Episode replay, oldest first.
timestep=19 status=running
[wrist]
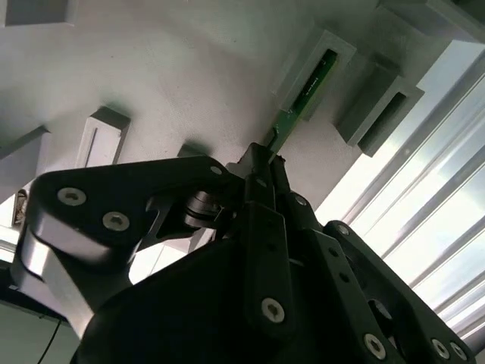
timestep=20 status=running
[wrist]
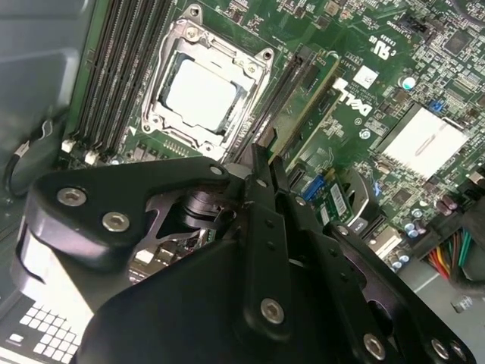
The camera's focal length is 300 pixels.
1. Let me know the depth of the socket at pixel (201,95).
About 21.7 cm
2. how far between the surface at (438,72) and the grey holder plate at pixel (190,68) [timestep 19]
About 12.2 cm
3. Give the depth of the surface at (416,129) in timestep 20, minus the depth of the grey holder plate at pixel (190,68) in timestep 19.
6.5 cm
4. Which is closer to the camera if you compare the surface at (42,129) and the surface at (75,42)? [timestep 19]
The surface at (75,42)
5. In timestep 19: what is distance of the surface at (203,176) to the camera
About 10.6 cm
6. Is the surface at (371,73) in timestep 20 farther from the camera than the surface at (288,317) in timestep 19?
Yes
